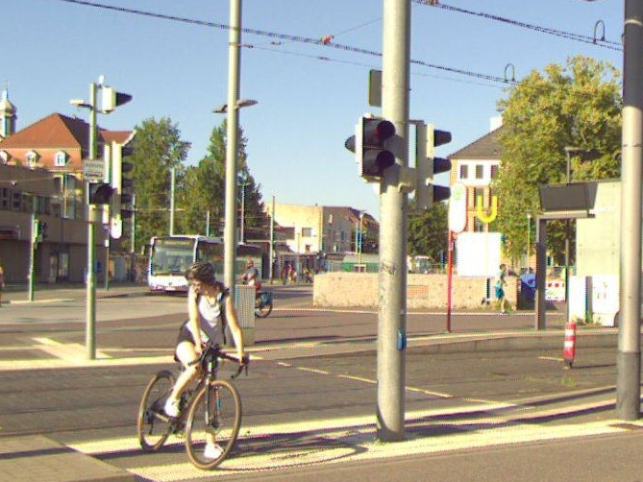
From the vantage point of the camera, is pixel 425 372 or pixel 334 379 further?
pixel 425 372

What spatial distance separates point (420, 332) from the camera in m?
20.1

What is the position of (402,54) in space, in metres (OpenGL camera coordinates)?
(0.80, 1.74, -9.15)

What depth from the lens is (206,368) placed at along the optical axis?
796 cm

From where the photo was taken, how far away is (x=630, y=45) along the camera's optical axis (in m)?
10.5

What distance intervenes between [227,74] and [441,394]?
9660mm

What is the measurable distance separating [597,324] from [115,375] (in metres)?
12.8

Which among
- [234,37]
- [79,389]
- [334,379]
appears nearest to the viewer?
[79,389]

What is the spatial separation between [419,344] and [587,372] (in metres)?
4.96

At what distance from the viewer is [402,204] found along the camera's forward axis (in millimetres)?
9234

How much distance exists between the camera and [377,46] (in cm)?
908

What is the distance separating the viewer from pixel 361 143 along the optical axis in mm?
8919

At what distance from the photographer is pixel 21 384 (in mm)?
12643

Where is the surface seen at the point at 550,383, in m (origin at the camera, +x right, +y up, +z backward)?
(3.35, -2.00, -13.61)

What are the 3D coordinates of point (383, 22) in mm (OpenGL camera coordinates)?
(612, 2013, -9035)

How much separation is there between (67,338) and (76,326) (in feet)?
6.89

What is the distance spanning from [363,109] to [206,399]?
118 inches

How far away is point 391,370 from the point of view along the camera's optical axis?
9.04 m

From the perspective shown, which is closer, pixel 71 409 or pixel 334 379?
pixel 71 409

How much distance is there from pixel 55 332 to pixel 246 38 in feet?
22.9

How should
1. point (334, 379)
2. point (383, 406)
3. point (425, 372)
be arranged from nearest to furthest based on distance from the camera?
1. point (383, 406)
2. point (334, 379)
3. point (425, 372)

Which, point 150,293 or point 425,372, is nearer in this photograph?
point 425,372

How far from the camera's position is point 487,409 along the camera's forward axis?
10.7m
